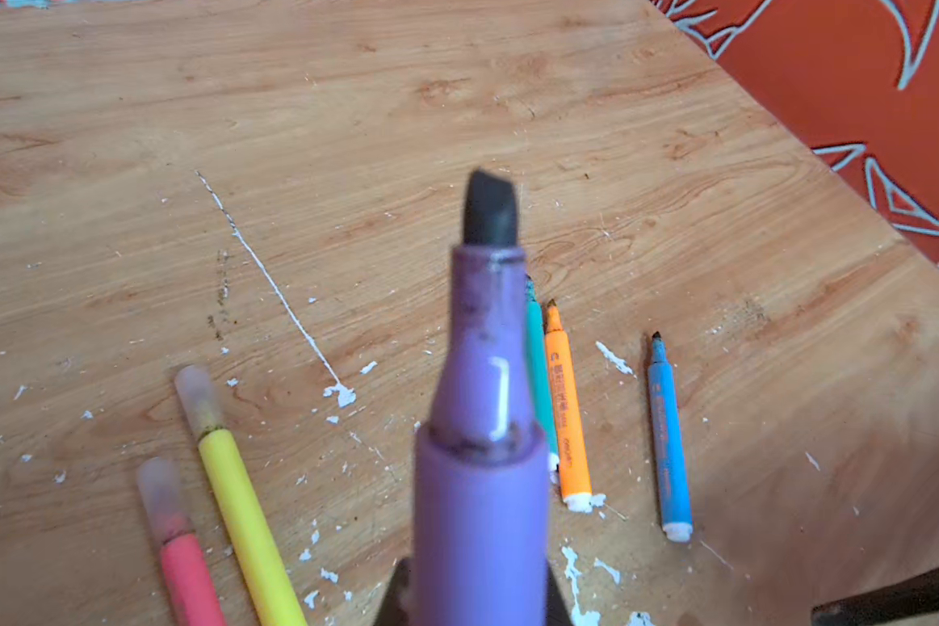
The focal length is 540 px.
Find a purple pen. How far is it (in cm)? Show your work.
Pixel: (477, 497)
Endpoints: (414, 473), (550, 479)
Size in the image = sqrt((550 - 414)^2 + (479 - 473)^2) = 136 px
True size: about 1.4 cm
Distance from the camera = focal length * true size / size in the image = 540 * 1.4 / 136 = 5.6 cm
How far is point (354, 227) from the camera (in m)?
0.363
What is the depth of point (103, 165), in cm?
34.1
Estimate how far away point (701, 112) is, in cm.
55.8
